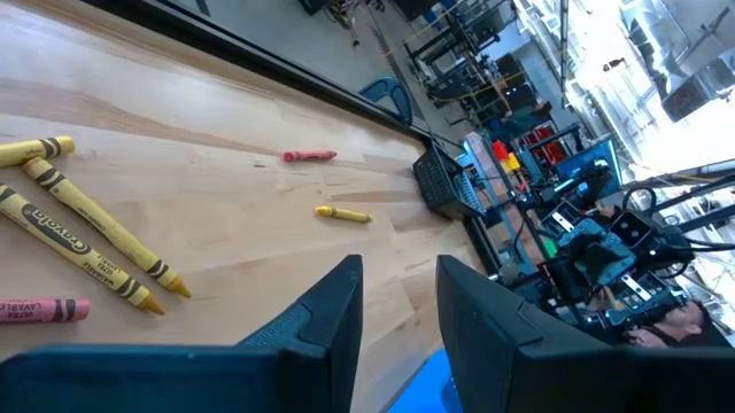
> Which edge of the yellow crayon located at column 41, row 171, left or right as the camera sees it, should a person grab to hold it at the end farthest from the gripper?
1) left
2) right
1) left
> If a horizontal line swept up the image from its bottom edge, which would it touch first, the pink crayon located at column 47, row 310 or the yellow crayon located at column 41, row 171?
1) the yellow crayon
2) the pink crayon
2) the pink crayon
> Cutting the print down the middle and keeping only the right piece, would you still have most of the pink crayon located at column 47, row 310?
1) no
2) yes
1) no
> If a printed copy of the photo were rotated by 180 degrees once, where would the pink crayon located at column 47, row 310 be, left or right?
1) right
2) left
1) right
